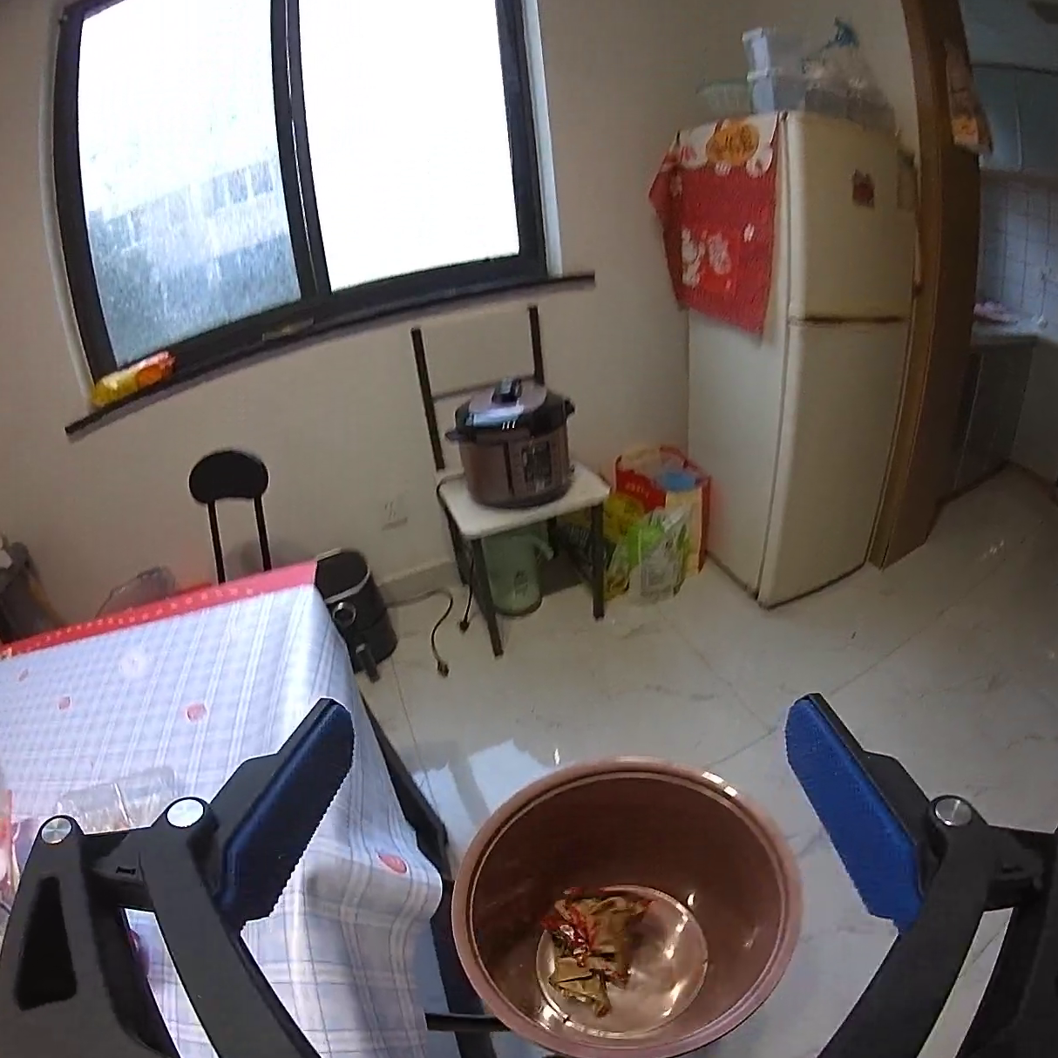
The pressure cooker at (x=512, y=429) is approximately 0.274 meters in width.
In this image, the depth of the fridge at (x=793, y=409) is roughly 1.164 meters.
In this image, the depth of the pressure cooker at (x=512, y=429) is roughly 1.154 meters.
